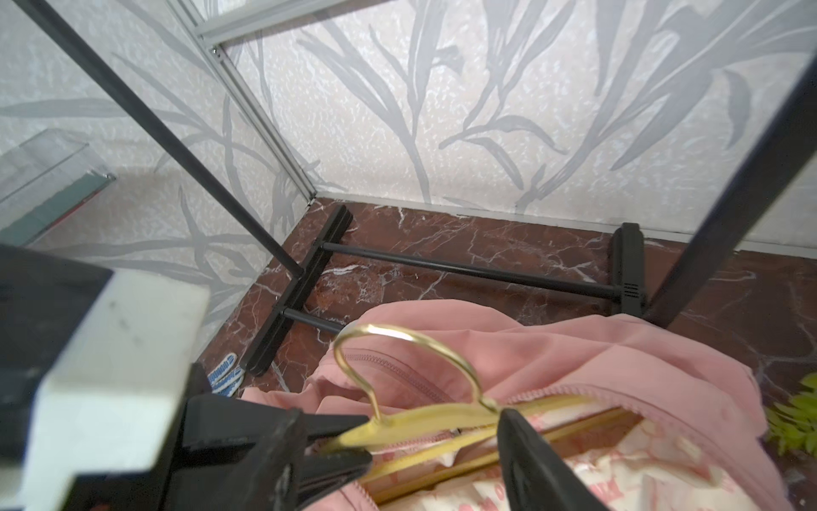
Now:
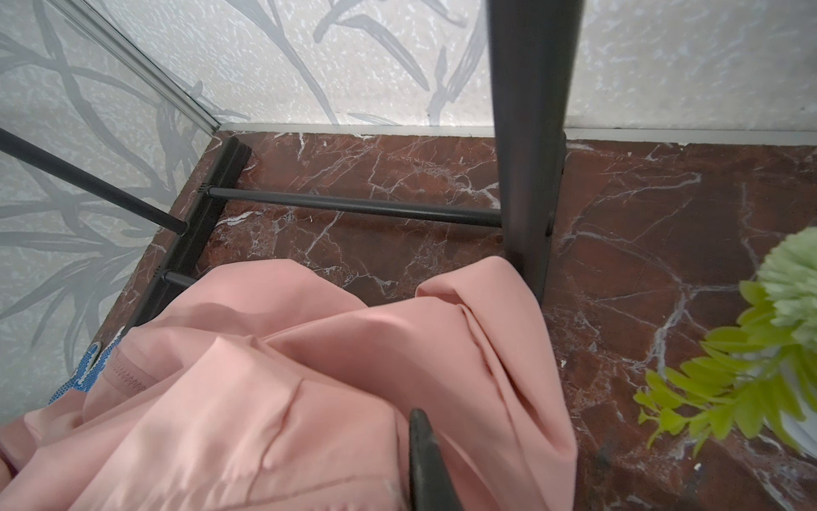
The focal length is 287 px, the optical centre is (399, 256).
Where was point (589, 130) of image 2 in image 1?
[654, 231]
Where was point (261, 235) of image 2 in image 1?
[369, 285]
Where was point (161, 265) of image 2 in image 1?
[280, 301]
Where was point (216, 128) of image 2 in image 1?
[313, 194]
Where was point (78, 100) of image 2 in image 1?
[230, 166]
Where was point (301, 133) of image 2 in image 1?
[400, 207]
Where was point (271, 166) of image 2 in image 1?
[373, 230]
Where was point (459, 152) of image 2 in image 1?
[548, 236]
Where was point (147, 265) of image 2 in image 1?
[252, 301]
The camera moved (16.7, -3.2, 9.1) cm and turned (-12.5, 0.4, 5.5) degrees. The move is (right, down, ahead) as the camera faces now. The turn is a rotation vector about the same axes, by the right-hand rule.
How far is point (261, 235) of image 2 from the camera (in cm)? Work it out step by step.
Match in image 1: (369, 285)
Lens distortion: small
Corrected for the turn = (369, 285) rotated by (12.5, -0.4, -5.5) degrees = (367, 225)
Parallax in x = 367 - 261 = 106 px
Pixels from centre = 367 - 399 = -32 px
Depth = (focal length * move right - pixels from centre * move ahead) / parallax = (287 * 16.7 - (-32) * 9.1) / 106 = (4792.9 - (-291.2)) / 106 = 5084.1 / 106 = 48.0 cm
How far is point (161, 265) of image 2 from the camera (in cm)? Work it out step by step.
Match in image 1: (280, 301)
Lens distortion: small
Corrected for the turn = (280, 301) rotated by (12.5, -0.4, -5.5) degrees = (281, 249)
Parallax in x = 281 - 161 = 120 px
Pixels from centre = 281 - 399 = -118 px
Depth = (focal length * move right - pixels from centre * move ahead) / parallax = (287 * 16.7 - (-118) * 9.1) / 120 = (4792.9 - (-1073.8)) / 120 = 5866.7 / 120 = 48.9 cm
